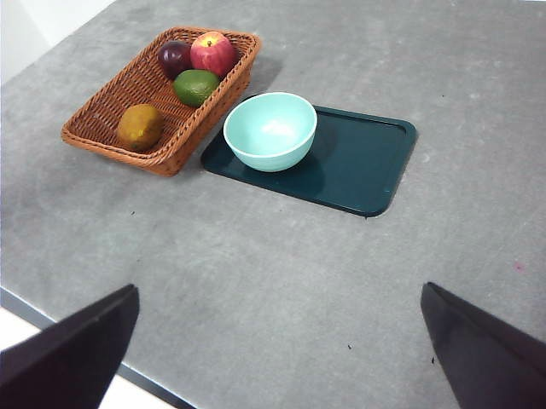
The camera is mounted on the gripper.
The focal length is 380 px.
(1) Distance of the green fruit at (x=197, y=85) from the lens?
Solution: about 0.563 m
(2) The teal bowl at (x=270, y=129) from the small tan fruit at (x=141, y=127), distance?
Solution: about 0.179 m
(3) Estimate the camera's range to the dark tray at (x=358, y=163).
Solution: about 0.494 m
